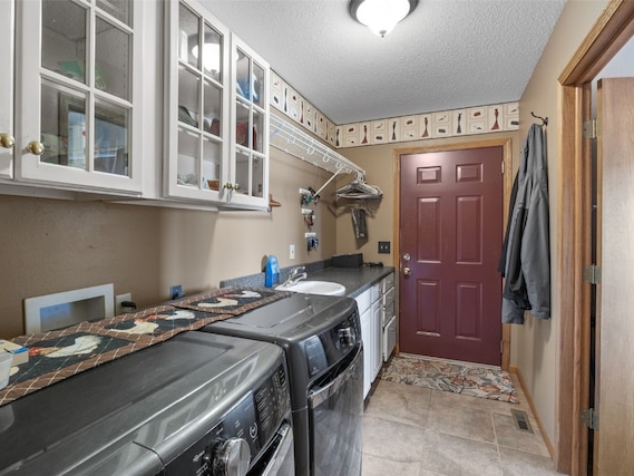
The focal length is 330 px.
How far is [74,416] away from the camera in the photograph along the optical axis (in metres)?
0.54

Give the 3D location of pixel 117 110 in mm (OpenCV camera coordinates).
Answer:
(-609, -387, 974)

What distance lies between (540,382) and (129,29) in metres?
2.79

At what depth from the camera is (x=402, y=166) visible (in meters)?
3.33

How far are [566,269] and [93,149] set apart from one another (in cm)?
210

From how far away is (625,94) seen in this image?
5.31ft

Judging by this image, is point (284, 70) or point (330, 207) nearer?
point (284, 70)

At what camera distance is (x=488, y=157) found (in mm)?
3040

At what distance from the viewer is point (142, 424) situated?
0.51 m

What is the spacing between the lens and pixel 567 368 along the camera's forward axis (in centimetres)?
172

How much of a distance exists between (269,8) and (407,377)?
2824mm

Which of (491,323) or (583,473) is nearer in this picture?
(583,473)

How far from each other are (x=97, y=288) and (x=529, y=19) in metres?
2.48

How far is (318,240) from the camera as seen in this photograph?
3.09 m

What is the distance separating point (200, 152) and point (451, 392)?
2521 millimetres

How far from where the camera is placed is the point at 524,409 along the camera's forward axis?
92.4 inches

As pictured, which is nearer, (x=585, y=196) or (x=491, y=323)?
(x=585, y=196)

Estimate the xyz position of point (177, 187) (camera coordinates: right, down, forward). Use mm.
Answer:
(-491, -177, 1132)

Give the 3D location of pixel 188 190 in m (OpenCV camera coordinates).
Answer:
(-0.47, -0.18, 1.18)

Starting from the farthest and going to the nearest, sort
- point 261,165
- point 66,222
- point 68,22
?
point 261,165, point 66,222, point 68,22

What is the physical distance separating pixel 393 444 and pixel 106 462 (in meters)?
1.93

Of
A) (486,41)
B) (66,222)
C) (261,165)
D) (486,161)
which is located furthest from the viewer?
(486,161)

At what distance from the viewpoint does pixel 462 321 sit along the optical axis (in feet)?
10.3
